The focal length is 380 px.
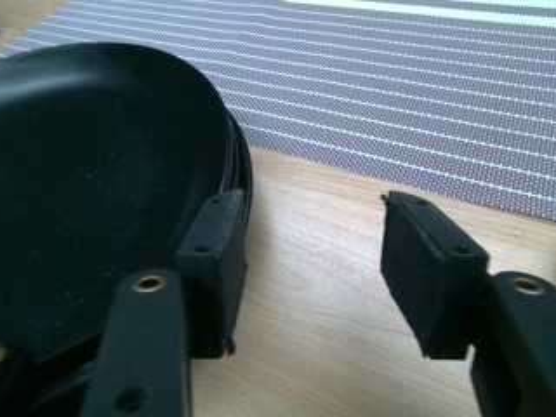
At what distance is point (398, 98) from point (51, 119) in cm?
20.0

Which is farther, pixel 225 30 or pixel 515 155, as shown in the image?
pixel 225 30

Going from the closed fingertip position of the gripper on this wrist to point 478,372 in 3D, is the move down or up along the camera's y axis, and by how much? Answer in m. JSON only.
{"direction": "down", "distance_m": 0.025}

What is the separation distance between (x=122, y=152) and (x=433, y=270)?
0.170m

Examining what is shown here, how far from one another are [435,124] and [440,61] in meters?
0.056

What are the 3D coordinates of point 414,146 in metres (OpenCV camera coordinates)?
(0.071, -0.032, 0.195)

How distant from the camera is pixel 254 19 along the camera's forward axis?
294 millimetres

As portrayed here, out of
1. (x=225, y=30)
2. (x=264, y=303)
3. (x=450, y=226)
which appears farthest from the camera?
(x=225, y=30)

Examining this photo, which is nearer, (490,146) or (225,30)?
(490,146)

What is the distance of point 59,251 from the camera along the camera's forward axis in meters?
0.175

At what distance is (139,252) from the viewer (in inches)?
6.48

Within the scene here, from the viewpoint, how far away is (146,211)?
0.177 metres

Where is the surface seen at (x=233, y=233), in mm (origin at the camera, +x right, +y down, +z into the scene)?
(-10, 6, 84)

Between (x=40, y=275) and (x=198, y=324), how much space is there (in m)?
0.128

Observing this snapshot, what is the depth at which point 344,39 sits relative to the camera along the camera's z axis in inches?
10.23

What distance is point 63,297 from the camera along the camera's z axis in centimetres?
15.8

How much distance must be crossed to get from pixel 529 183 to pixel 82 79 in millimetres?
243

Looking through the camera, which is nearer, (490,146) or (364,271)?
(364,271)

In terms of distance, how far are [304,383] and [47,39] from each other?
35.7 cm

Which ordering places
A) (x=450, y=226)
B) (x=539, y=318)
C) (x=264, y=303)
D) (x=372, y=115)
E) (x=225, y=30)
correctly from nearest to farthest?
1. (x=539, y=318)
2. (x=450, y=226)
3. (x=264, y=303)
4. (x=372, y=115)
5. (x=225, y=30)

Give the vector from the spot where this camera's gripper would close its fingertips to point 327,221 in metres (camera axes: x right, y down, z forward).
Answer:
(0.013, 0.000, 0.066)

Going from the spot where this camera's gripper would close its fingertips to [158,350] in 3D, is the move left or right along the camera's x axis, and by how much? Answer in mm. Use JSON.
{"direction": "left", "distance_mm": 28}

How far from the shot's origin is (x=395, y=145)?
0.649 ft

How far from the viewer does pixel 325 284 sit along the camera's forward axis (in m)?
0.160

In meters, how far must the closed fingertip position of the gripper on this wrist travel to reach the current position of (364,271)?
0.059

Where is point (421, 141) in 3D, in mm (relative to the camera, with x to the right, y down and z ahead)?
(75, -35, 196)

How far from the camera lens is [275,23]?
287 mm
